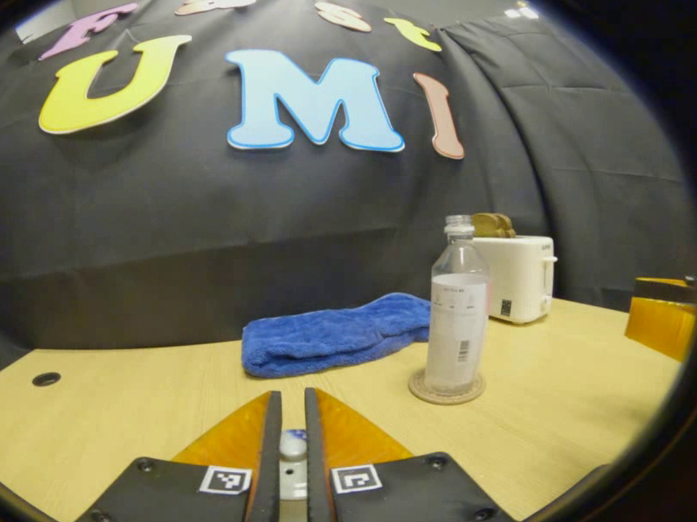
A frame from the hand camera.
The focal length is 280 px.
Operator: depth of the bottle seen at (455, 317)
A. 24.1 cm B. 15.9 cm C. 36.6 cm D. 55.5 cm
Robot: A
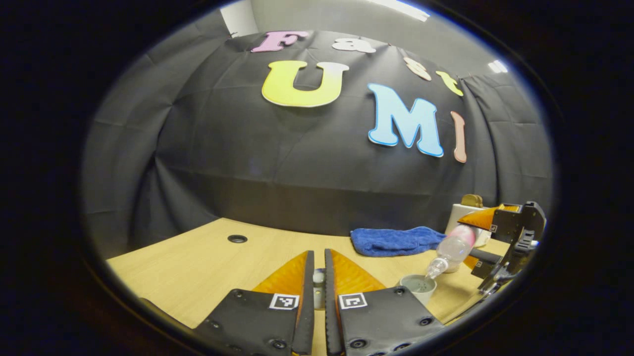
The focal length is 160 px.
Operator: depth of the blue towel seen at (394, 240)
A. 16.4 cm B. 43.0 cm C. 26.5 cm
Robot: B
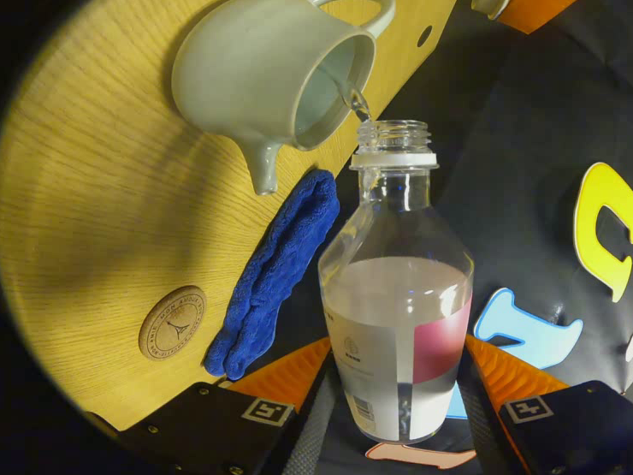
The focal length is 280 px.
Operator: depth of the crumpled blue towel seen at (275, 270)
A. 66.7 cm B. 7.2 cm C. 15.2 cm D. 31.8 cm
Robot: D
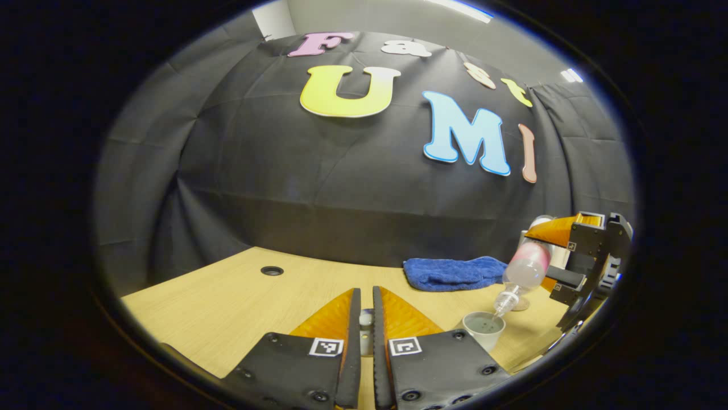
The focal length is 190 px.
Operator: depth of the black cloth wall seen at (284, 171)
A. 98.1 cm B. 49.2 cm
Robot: B
